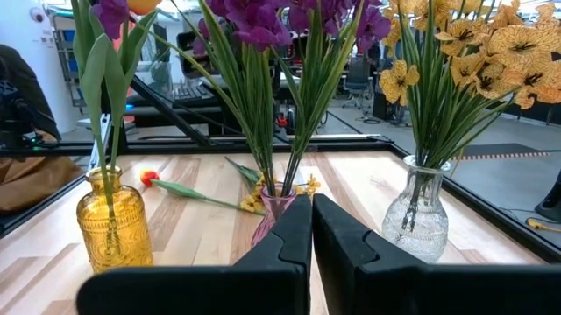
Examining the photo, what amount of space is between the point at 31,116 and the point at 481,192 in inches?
122.20

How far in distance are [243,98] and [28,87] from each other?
1.494 m

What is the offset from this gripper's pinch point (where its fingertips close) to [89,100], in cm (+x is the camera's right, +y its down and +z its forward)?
(-17.5, -6.9, 13.1)

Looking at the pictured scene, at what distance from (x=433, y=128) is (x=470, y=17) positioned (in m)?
0.102

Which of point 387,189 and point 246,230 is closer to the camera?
point 246,230

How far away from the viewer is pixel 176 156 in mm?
745

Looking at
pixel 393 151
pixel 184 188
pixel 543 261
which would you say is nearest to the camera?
pixel 543 261

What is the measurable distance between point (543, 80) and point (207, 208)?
0.449 m

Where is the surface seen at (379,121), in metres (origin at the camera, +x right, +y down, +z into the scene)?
(1.597, -0.637, 4.701)

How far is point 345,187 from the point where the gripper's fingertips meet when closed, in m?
0.483

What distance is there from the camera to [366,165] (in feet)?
2.278

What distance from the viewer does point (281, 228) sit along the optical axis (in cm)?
7.4

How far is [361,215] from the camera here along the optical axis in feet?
1.547

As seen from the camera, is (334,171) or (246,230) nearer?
(246,230)

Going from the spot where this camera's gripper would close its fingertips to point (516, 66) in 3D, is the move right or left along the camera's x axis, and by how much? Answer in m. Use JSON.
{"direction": "right", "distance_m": 0.168}

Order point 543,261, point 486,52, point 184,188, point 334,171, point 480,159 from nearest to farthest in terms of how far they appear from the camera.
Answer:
1. point 486,52
2. point 543,261
3. point 184,188
4. point 334,171
5. point 480,159

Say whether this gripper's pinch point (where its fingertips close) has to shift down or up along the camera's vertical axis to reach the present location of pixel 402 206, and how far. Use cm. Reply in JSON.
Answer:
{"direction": "down", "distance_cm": 3.9}

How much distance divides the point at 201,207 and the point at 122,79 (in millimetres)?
280

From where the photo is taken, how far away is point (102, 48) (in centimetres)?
22.9

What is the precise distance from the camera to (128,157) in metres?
0.726

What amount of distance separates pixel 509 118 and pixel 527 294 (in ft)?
21.948

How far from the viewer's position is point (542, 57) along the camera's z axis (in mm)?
207

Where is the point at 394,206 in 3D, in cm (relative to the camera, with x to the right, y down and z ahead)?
(14.2, 5.9, 35.8)

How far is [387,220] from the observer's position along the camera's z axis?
1.197ft

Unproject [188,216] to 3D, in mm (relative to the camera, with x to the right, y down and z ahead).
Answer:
(-154, 93, 462)

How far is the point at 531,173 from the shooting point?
2.966m

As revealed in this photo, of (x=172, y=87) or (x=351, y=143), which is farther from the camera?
(x=172, y=87)
